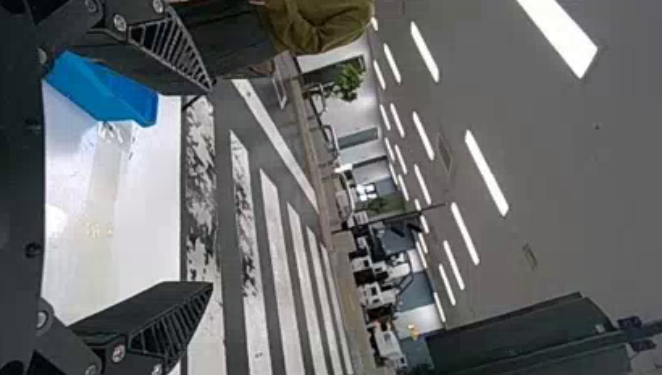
<question>How far from the camera would you say pixel [380, 340] is?
Options: 860 cm | 423 cm | 1751 cm | 208 cm</question>
<answer>860 cm</answer>
<question>How far from the camera would you say pixel [186, 214] is?
Options: 104 cm | 24 cm | 50 cm | 218 cm</question>
<answer>218 cm</answer>
<question>How far from the camera would you say pixel [349, 353] is?
Options: 361 cm | 615 cm</question>
<answer>615 cm</answer>
<question>How far from the camera would you say pixel [356, 275] is?
Options: 7565 cm | 1880 cm | 3771 cm | 937 cm</question>
<answer>937 cm</answer>
<question>How far from the camera would you say pixel [646, 16] is?
Options: 106 cm | 178 cm</question>
<answer>178 cm</answer>
<question>How far from the camera would you say pixel [213, 362] is?
Options: 200 cm | 45 cm | 95 cm</question>
<answer>200 cm</answer>
<question>So how far away from us is pixel [578, 243] in this picture?
Options: 201 cm | 136 cm | 298 cm | 92 cm</question>
<answer>298 cm</answer>
<question>From pixel [356, 275], how far is pixel [186, 214]?
Options: 224 cm | 415 cm | 768 cm</question>
<answer>768 cm</answer>
